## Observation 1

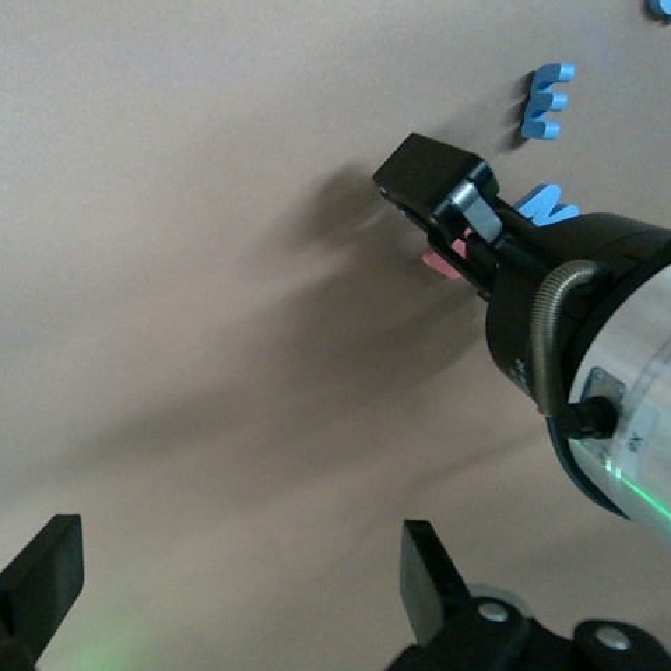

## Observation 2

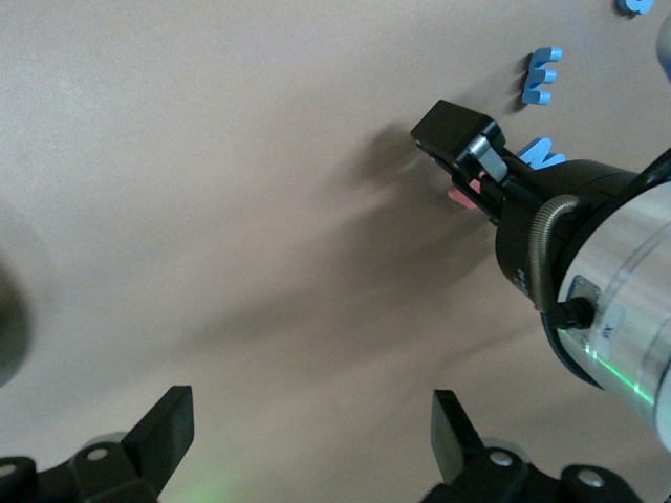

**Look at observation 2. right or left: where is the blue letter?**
Right.

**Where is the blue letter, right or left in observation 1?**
Right.

